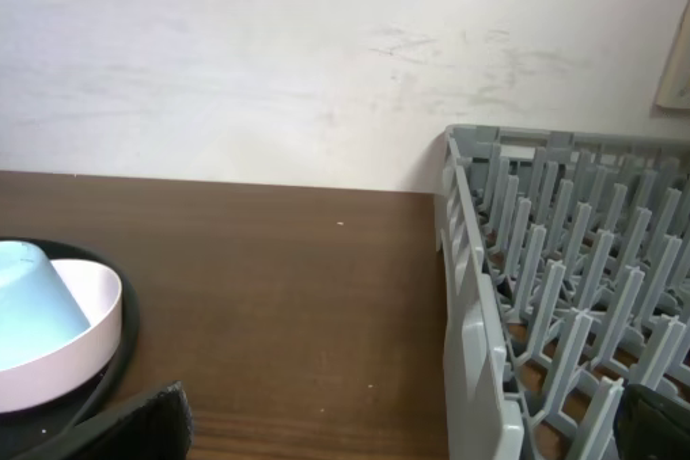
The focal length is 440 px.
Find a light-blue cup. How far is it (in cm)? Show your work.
Location: (25, 316)
Edge pixels: (27, 243), (27, 361)
Size in the image = 361 - 243 = 118 px
Actual size ≈ 7.4 cm
Depth = focal length × actual size / size in the image = 440 × 7.4 / 118 = 27.6 cm
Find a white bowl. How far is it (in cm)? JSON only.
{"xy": [7, 391], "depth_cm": 25.9}
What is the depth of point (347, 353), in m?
0.344
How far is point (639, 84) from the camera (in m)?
0.546
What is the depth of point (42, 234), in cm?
47.5
